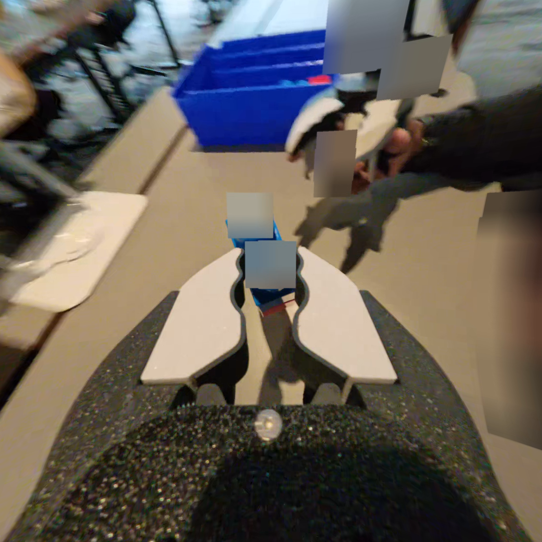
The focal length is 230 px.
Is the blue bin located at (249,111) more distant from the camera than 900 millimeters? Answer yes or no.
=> no
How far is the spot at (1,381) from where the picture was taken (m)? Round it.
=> It's about 0.29 meters away.
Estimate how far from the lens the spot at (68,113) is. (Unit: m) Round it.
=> 2.42 meters from the camera.
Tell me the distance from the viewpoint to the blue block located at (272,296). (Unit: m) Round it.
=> Approximately 0.14 meters.
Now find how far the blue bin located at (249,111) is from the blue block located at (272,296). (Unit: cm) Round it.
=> Roughly 40 centimeters in a straight line.
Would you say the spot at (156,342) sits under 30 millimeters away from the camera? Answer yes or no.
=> no
